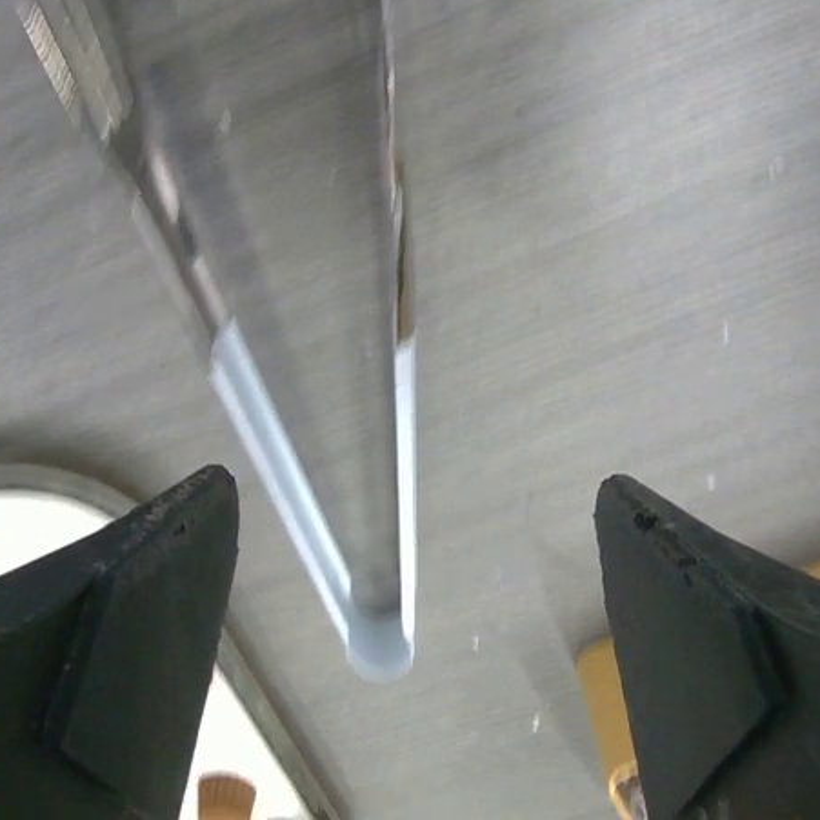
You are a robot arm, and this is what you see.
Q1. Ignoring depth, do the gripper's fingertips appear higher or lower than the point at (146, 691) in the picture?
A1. higher

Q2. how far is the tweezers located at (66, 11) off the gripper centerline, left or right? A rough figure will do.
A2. 8 cm to the left

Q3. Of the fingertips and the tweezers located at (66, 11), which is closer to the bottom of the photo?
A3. the fingertips

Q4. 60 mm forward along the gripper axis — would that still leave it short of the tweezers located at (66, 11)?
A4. yes

